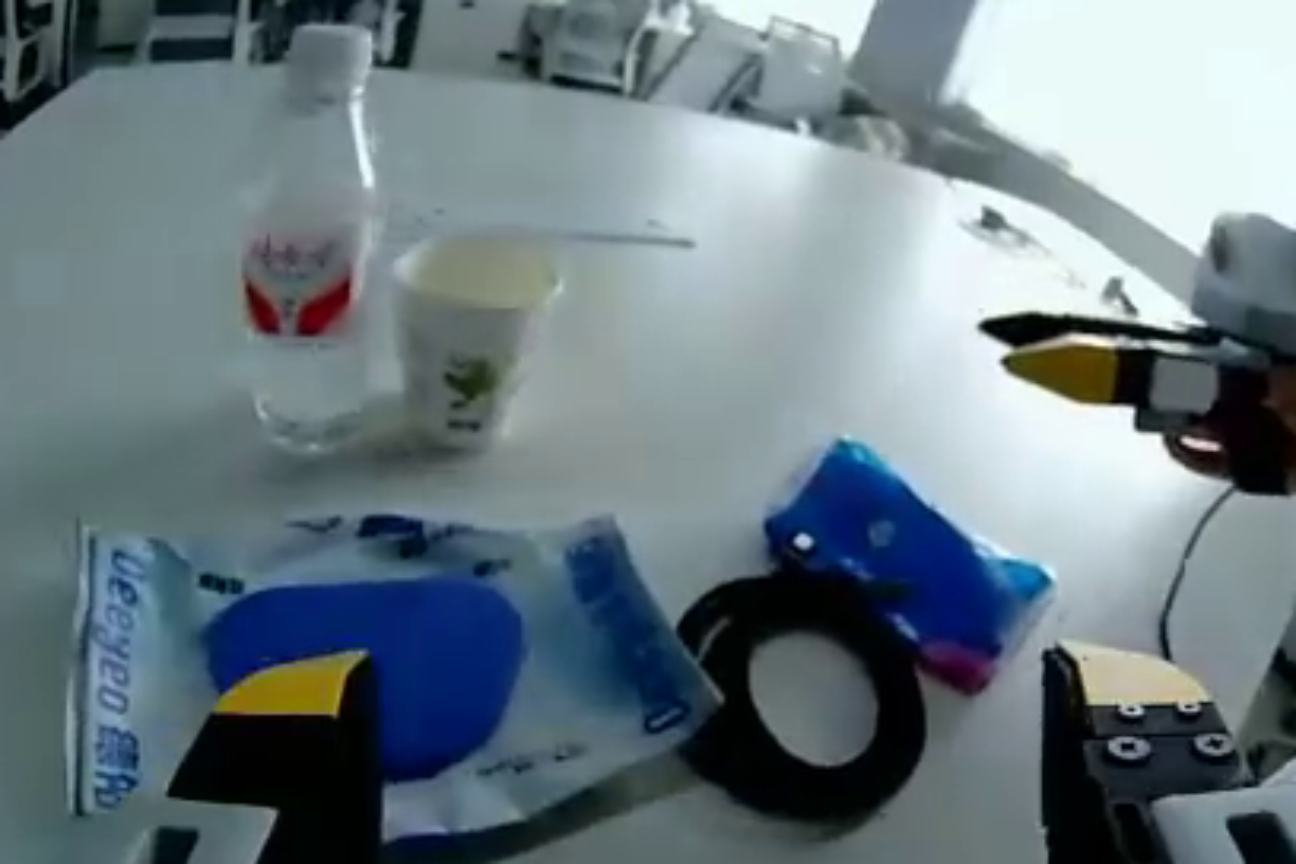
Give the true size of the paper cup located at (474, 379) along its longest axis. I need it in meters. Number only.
0.096

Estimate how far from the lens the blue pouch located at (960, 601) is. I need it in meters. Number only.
0.280

